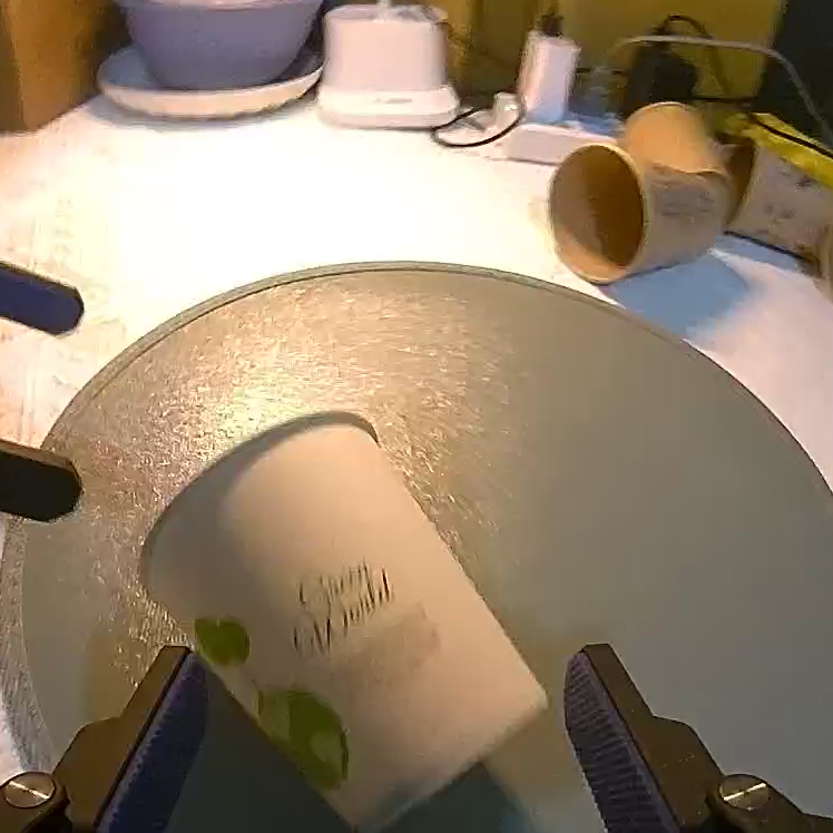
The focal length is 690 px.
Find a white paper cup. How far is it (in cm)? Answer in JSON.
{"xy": [297, 557], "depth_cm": 13.6}
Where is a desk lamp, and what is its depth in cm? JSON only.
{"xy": [384, 55], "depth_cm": 43.8}
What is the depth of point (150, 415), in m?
0.246
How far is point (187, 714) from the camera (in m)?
0.106
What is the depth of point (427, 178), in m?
0.397
